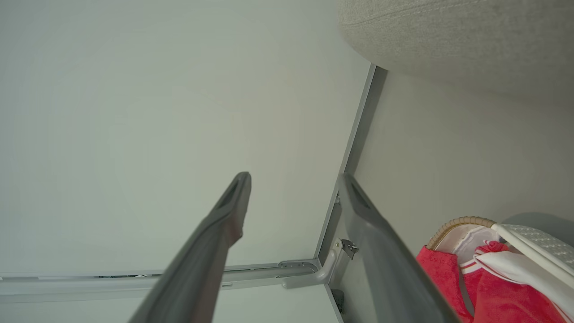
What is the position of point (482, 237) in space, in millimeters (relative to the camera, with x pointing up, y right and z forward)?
(-113, 292, 319)

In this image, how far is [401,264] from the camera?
0.063 metres

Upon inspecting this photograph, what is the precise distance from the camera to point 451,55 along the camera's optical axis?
0.197 m

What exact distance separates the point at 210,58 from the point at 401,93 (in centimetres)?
53.2

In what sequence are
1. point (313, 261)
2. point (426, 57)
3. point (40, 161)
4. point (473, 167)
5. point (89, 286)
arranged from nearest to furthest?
point (426, 57)
point (473, 167)
point (40, 161)
point (89, 286)
point (313, 261)

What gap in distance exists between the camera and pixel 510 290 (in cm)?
26.0

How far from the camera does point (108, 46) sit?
49.7 centimetres

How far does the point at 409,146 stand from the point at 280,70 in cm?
40.7

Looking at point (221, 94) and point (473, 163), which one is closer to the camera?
point (473, 163)

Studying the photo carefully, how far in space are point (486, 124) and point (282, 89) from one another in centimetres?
46.9

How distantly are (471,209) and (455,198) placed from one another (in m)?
0.036

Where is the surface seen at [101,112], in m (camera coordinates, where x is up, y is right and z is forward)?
(0.126, -0.475, 0.549)

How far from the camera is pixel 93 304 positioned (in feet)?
2.050

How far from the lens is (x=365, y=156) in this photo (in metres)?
0.782

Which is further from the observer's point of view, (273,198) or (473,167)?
(273,198)

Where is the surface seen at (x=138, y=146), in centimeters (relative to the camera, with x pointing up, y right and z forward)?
(4.0, -41.4, 60.7)

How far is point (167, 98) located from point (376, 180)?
2.173 ft

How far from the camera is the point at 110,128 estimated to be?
570mm

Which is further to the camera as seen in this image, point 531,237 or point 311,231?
point 311,231

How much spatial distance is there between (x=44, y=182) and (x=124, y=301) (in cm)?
41.9

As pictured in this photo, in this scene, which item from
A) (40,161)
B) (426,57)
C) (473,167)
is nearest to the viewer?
(426,57)

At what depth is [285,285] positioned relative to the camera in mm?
797

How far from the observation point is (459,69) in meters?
0.213
